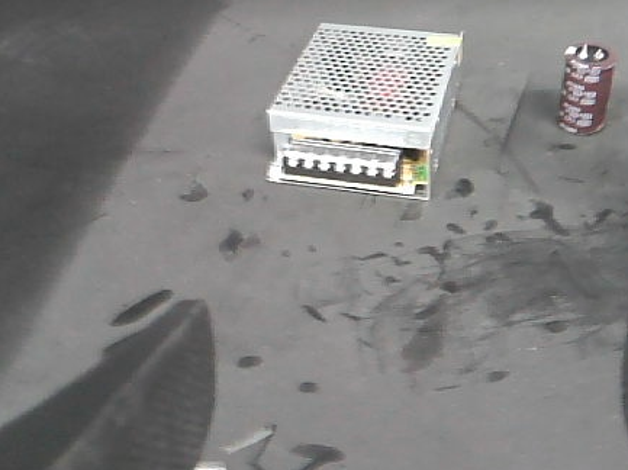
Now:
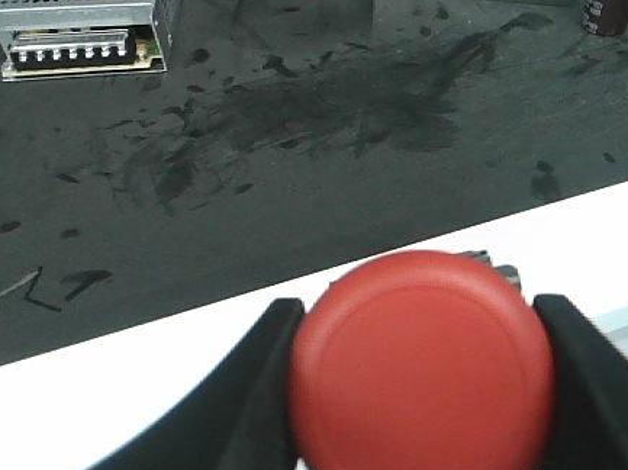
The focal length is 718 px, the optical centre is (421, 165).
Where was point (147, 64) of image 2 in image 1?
[410, 190]
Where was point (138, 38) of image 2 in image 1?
[405, 158]
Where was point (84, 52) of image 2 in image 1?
[351, 168]
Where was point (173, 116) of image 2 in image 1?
[429, 259]
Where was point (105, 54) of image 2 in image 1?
[371, 173]
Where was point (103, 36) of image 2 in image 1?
[374, 154]
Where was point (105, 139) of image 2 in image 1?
[357, 273]
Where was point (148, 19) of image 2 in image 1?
[423, 145]
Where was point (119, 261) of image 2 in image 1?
[354, 441]
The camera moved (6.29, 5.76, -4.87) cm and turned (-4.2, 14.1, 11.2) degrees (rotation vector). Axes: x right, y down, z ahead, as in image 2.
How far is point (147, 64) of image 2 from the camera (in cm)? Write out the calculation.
Match in image 1: (410, 190)
Lens distortion: small
With the camera's turn undone = (410, 190) rotated by (4.2, -14.1, -11.2) degrees = (230, 157)
Parallax in y = 157 - 64 = 93 px
Pixels from centre = 157 - 165 = -8 px
Depth = (focal length * move down - pixels from centre * move ahead) / parallax = (718 * 5.76 - (-8) * (-4.87)) / 93 = (4135.68 - 38.96) / 93 = 4096.72 / 93 = 44.1 cm
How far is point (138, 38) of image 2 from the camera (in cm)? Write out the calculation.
Match in image 1: (405, 158)
Lens distortion: small
With the camera's turn undone = (405, 158) rotated by (4.2, -14.1, -11.2) degrees = (218, 125)
Parallax in y = 125 - 38 = 87 px
Pixels from centre = 125 - 165 = -40 px
Depth = (focal length * move down - pixels from centre * move ahead) / parallax = (718 * 5.76 - (-40) * (-4.87)) / 87 = (4135.68 - 194.8) / 87 = 3940.88 / 87 = 45.3 cm
